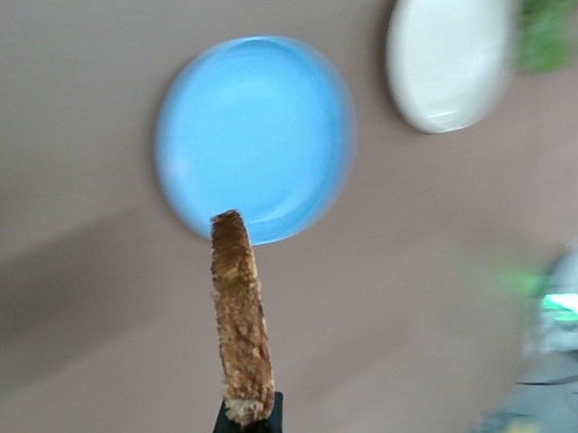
Query: From the camera, how far is the empty blue plate at (256, 137)?
Result: Around 0.458m.
Query: From the camera, how far is the slice at (241, 311)?
Result: Around 0.131m.
Query: I'm about to grab the slice at (241, 311). How wide is it?
Result: Around 0.014m.
Query: How far is the empty blue plate at (256, 137) to the slice at (241, 311)?
Result: Around 0.352m.
Query: What size is the slice at (241, 311) along its longest edge?
Result: Around 0.072m.
